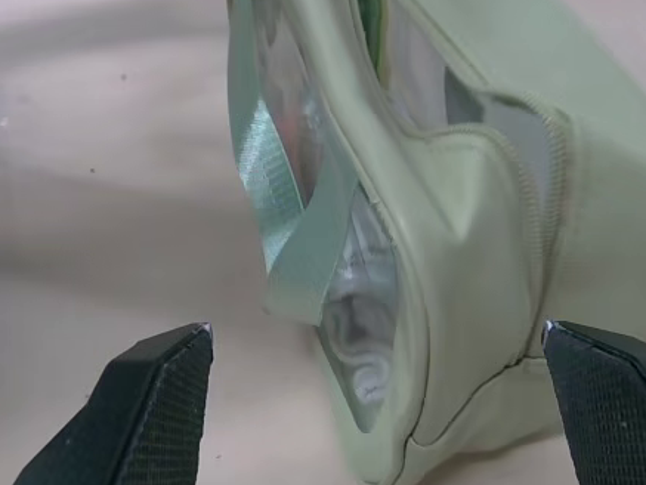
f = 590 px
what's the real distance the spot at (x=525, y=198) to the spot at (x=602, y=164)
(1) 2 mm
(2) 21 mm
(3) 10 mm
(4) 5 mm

2

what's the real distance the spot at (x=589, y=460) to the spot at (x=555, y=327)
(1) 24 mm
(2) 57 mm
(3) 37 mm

1

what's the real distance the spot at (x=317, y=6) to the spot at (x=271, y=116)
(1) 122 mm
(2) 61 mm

2

